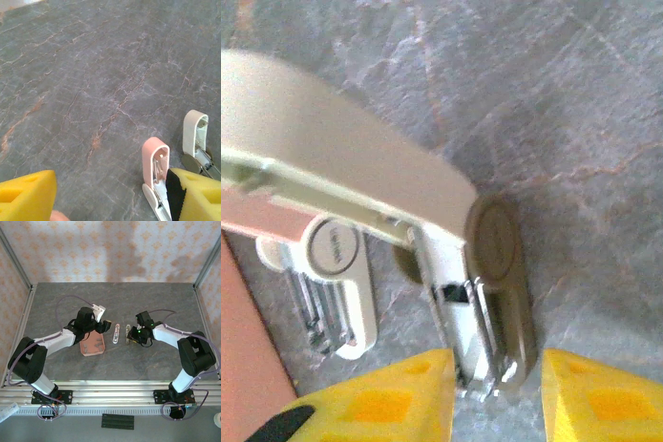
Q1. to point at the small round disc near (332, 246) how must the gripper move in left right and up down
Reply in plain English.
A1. Needs 5.8 centimetres to the left and 1.0 centimetres up to point at the small round disc near (332, 246).

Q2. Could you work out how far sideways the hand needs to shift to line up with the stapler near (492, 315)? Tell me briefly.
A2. Just about 0.2 centimetres to the left.

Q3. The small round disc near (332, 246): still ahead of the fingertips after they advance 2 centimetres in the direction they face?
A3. yes

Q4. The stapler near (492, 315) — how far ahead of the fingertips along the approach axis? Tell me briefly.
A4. Approximately 1.5 centimetres.

